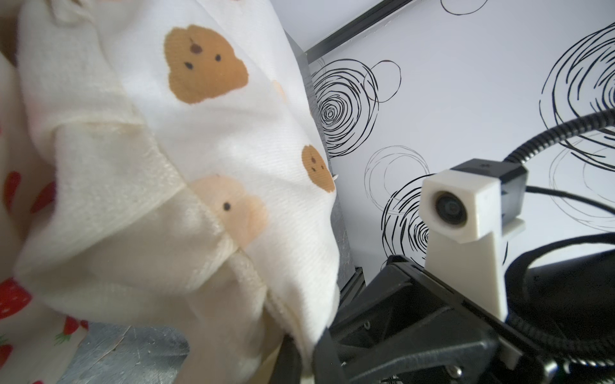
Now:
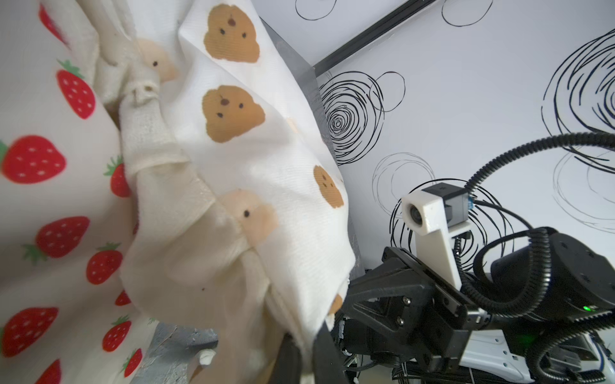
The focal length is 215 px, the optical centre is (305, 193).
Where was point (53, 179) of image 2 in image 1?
out of view
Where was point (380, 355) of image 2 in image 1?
hidden
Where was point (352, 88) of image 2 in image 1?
[346, 77]
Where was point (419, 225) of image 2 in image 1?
moved
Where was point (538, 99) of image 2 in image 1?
[536, 93]
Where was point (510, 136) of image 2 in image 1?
[507, 130]
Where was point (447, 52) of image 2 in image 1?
[446, 42]
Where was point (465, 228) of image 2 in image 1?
moved
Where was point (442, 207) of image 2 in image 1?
moved
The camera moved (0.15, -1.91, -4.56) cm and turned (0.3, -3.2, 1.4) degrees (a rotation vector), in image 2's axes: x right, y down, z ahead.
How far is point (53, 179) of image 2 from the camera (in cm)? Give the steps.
Same point in image 1: out of view, so can't triangulate
Depth by eye ≈ 8.5 cm
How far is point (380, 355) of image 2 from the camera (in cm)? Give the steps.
Same point in image 1: hidden, so can't triangulate
Depth by eye ≈ 40.8 cm
